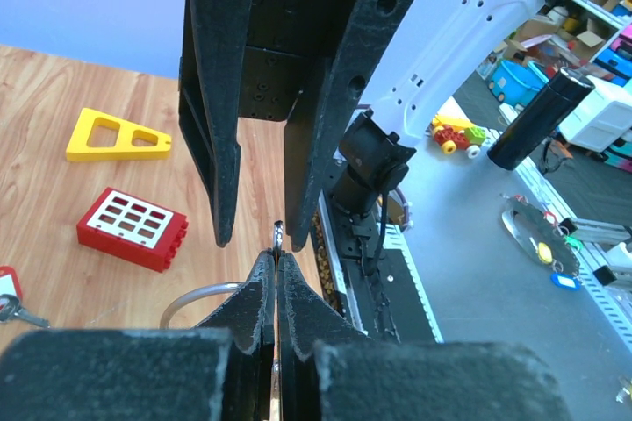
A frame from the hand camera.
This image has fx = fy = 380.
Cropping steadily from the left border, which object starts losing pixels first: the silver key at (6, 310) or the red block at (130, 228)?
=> the silver key
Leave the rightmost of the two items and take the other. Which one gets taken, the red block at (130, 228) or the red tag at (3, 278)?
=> the red tag
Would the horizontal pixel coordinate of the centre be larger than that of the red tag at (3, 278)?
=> yes
